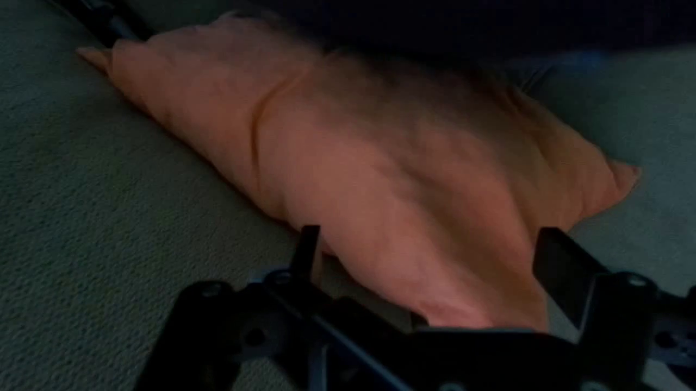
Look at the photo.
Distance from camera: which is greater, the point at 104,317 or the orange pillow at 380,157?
orange pillow at 380,157
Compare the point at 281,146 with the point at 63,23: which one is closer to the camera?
point at 281,146
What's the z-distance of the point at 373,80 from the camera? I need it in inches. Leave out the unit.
10.5
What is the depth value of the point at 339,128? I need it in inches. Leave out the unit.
9.7
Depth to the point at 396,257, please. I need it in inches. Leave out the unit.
8.9
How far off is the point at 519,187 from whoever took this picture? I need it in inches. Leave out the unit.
9.7
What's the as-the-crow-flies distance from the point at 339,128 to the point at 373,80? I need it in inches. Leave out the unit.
1.9
